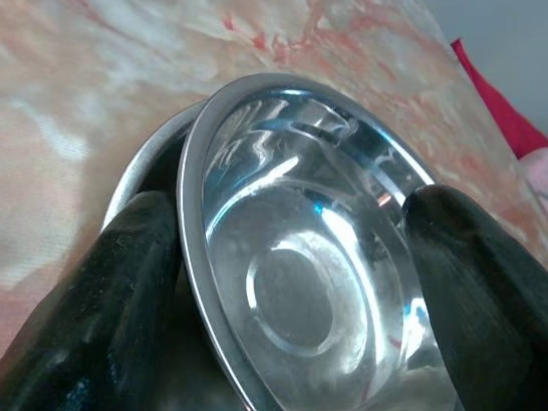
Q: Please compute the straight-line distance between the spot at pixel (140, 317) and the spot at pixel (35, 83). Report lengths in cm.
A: Around 12.0 cm.
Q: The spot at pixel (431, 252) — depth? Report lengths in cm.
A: Around 8.9 cm.
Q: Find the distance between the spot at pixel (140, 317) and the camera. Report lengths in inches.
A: Around 2.6 in.
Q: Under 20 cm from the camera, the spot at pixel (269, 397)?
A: Yep.
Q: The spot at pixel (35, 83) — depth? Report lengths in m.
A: Around 0.145 m.
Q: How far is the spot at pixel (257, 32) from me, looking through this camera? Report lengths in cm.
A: Around 26.5 cm.
